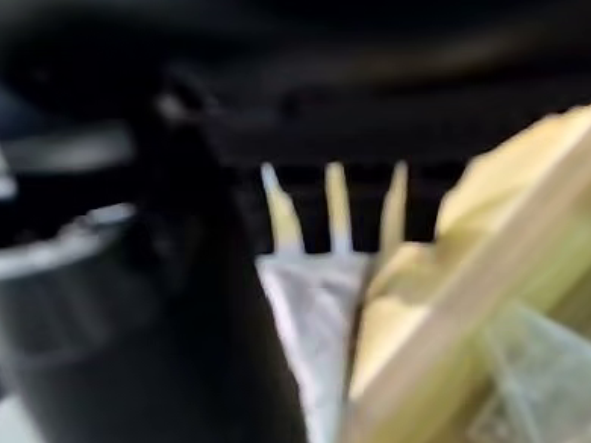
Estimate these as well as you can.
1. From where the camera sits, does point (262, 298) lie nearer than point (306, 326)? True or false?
True.
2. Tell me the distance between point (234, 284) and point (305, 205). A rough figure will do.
2 in.
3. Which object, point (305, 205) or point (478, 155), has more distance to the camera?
Point (305, 205).
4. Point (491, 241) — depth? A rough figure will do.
5 in.
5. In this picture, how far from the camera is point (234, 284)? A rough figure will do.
3 in.
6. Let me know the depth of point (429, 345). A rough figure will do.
6 in.
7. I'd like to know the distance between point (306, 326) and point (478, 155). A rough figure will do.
4 in.
